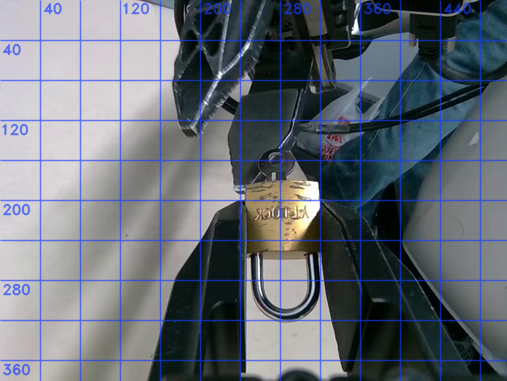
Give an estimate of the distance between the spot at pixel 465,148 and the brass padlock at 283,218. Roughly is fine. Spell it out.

Twenty-three centimetres

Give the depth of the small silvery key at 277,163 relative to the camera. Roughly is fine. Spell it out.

Eleven centimetres

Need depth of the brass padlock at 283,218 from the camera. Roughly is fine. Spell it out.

Nine centimetres

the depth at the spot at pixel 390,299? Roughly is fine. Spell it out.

Six centimetres

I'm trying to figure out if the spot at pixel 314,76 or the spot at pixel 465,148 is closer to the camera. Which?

The spot at pixel 314,76

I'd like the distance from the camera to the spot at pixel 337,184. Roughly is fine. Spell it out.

Sixty-six centimetres

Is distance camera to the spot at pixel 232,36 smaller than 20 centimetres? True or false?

True

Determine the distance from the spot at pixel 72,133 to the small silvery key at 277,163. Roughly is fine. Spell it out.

Twenty-three centimetres

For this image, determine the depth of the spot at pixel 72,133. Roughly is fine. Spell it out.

Twenty-six centimetres

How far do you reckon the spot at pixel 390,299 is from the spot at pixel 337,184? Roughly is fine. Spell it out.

Sixty-two centimetres

